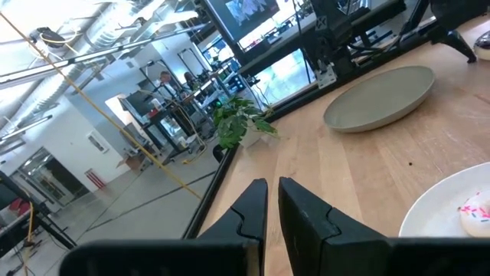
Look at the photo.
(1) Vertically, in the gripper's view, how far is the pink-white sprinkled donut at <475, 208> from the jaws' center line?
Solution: 0.067 meters down.
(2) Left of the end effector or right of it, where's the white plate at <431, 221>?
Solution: Right.
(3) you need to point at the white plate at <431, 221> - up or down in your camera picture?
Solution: Down.
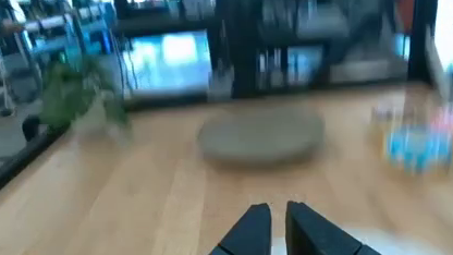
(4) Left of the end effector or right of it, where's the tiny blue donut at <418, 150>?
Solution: Right.
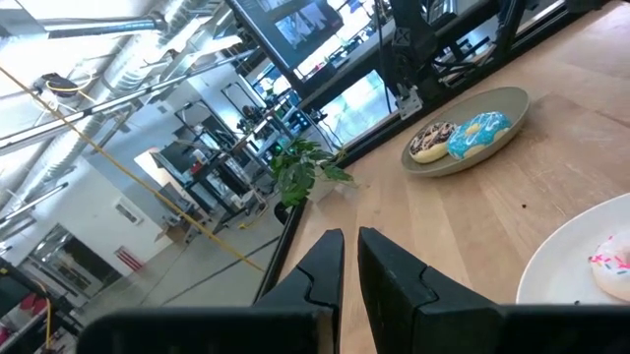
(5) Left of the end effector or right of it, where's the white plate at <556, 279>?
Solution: Right.
